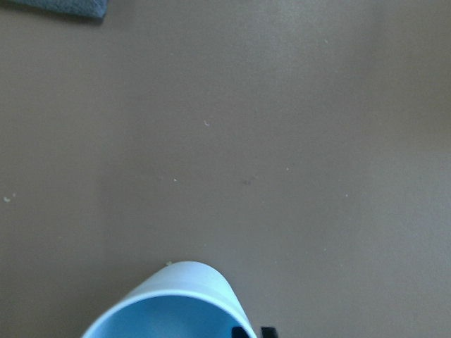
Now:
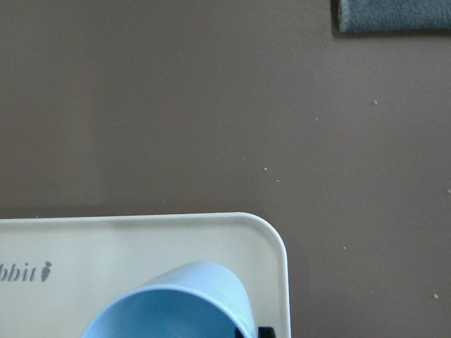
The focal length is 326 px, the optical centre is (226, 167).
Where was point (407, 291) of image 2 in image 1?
out of view
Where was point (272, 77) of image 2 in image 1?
out of view
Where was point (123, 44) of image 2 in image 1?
out of view
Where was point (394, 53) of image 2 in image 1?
out of view
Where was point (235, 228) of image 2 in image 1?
out of view
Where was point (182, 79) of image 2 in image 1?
out of view
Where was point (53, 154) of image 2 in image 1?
out of view
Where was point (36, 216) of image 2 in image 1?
out of view
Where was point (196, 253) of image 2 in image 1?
out of view
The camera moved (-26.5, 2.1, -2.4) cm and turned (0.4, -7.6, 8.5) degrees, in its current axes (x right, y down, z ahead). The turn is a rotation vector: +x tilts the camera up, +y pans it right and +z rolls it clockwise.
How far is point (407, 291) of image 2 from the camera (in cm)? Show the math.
Match in image 1: out of view, so can't triangulate
Estimated depth ≈ 24.0 cm
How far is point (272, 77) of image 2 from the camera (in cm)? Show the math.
Match in image 1: out of view, so can't triangulate
Estimated depth ≈ 25.4 cm
